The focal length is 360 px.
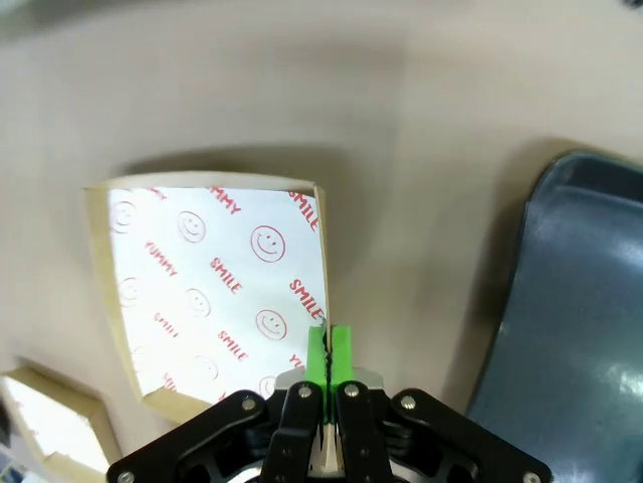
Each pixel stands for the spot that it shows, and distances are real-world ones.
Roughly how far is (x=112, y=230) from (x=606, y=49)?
11.64 inches

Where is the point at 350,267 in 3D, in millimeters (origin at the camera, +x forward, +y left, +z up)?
(194, -15, -9)

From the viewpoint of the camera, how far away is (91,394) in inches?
10.15

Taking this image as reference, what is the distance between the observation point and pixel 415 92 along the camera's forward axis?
0.16 metres

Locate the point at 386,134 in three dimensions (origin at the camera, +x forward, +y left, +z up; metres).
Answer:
(0.169, -0.031, 0.056)

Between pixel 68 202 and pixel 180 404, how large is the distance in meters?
0.15

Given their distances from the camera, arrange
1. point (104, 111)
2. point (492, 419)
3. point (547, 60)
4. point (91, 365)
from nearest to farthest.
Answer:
point (547, 60), point (104, 111), point (492, 419), point (91, 365)

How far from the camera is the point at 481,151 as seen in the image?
166mm

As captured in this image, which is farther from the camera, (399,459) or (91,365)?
(91,365)

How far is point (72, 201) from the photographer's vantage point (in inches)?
7.87

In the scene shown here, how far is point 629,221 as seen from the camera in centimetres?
16.1

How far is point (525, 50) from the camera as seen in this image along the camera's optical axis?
14.6cm

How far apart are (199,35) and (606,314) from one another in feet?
0.95

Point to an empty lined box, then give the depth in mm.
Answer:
[216,292], 172 mm

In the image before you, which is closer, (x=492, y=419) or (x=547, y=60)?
(x=547, y=60)

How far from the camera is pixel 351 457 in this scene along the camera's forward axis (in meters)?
0.07

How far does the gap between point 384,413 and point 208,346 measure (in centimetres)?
11.7

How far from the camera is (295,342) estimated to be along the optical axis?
171mm
